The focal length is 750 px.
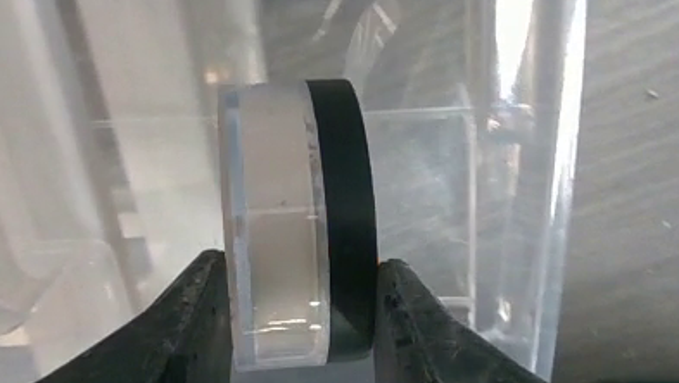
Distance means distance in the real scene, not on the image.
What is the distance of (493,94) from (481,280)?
0.266 ft

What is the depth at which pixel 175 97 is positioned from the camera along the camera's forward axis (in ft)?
0.929

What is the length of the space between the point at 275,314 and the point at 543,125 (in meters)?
0.162

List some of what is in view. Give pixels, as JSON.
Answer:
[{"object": "small clear-and-black disc", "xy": [296, 192]}, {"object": "clear plastic bin", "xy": [11, 19]}]

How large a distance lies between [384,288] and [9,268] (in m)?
0.265

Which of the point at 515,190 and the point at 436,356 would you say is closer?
the point at 436,356

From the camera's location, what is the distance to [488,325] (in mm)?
315

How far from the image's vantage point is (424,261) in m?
0.304

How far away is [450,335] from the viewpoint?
0.099 meters

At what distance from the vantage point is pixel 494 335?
31.8 centimetres

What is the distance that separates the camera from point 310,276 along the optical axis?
136mm

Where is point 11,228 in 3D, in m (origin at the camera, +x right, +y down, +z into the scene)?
(-0.145, 0.016, 0.323)

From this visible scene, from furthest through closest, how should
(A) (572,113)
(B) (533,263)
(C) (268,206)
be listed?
1. (B) (533,263)
2. (A) (572,113)
3. (C) (268,206)

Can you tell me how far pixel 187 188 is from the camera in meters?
0.302

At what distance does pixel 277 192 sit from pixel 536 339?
0.210 metres

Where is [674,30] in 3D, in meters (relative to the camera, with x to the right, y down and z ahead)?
(0.109, -0.053, 0.246)

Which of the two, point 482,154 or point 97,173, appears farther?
point 97,173

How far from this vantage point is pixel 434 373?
8.6 cm
